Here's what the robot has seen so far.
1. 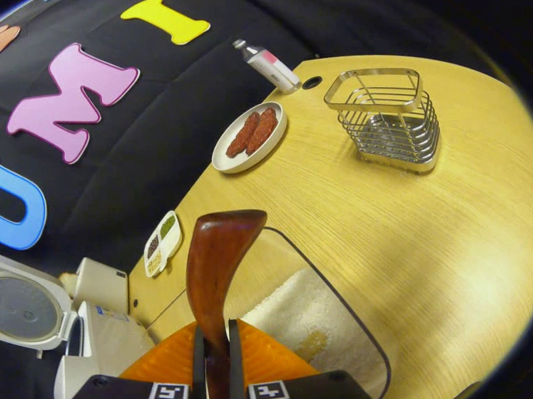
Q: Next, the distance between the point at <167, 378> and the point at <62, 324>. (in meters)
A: Around 0.465 meters.
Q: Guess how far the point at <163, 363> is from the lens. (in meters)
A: Around 0.069 meters.
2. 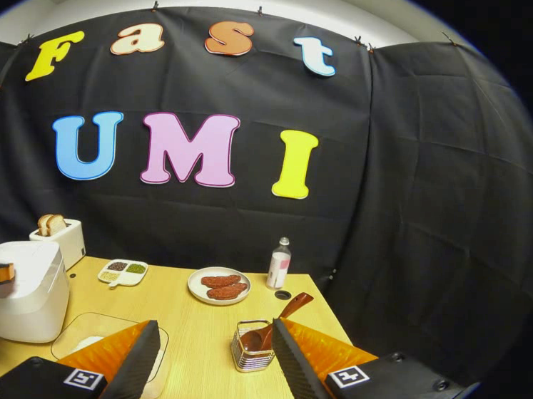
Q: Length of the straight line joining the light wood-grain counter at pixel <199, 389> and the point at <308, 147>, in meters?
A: Around 0.924 meters.
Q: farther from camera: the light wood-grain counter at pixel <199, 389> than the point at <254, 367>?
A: Nope.
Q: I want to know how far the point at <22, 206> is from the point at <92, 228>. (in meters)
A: Around 0.379 meters.
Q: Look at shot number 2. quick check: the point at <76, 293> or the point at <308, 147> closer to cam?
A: The point at <76, 293>.
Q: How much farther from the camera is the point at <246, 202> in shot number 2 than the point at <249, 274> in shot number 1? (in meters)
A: 0.568 meters.
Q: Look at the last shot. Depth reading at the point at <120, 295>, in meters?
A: Around 0.487 meters.
